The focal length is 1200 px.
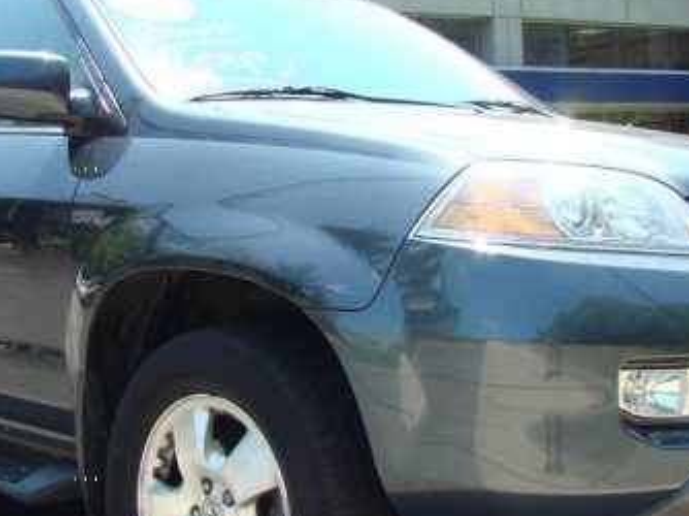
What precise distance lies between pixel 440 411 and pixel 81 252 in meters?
1.22

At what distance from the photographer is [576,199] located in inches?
103

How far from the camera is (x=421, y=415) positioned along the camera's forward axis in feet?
8.24

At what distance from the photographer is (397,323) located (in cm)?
253

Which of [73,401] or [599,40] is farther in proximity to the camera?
[599,40]

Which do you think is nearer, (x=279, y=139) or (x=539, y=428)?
(x=539, y=428)

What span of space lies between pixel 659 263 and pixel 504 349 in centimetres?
39

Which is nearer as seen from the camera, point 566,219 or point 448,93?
point 566,219

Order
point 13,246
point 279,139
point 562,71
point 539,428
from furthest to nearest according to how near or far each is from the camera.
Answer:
point 562,71 → point 13,246 → point 279,139 → point 539,428

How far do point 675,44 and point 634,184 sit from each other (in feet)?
83.2

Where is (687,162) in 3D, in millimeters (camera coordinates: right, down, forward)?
(816, -228, 2870)

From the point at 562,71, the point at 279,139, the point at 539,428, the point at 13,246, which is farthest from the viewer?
the point at 562,71

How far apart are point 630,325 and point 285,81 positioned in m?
1.51

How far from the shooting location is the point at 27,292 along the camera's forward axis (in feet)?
11.2

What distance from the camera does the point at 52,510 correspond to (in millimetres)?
4627

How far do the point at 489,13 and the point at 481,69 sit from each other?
19.1m

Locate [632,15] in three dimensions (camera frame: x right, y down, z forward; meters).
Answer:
(5.99, -5.05, 25.10)

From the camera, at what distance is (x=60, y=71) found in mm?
3211

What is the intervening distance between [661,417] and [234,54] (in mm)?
1769

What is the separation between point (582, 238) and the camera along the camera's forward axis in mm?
2551

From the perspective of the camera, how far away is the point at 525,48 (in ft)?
78.9

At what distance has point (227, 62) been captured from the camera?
3566mm

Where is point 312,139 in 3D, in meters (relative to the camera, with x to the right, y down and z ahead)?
(-0.08, -0.28, 2.87)
